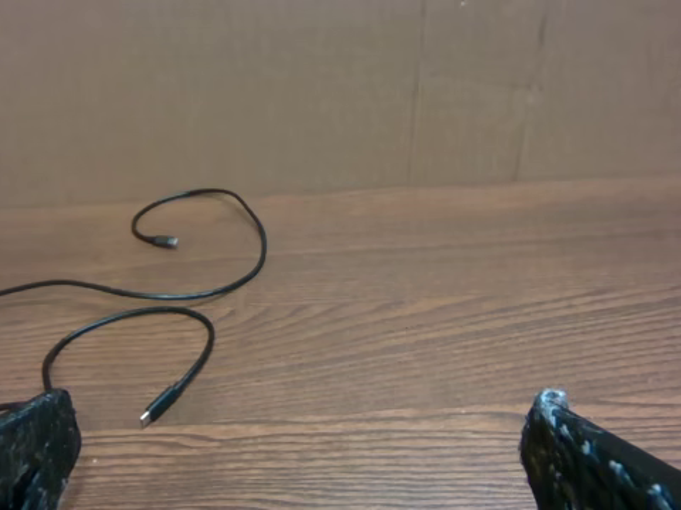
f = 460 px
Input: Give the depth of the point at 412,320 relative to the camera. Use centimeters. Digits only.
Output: 38.4
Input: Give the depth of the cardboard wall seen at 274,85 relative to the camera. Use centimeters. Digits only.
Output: 55.2
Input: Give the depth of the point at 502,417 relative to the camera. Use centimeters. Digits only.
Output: 30.1
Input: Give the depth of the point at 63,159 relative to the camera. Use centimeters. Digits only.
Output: 56.2
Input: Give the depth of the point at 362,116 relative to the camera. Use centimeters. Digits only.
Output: 58.5
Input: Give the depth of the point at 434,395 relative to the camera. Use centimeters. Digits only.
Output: 31.5
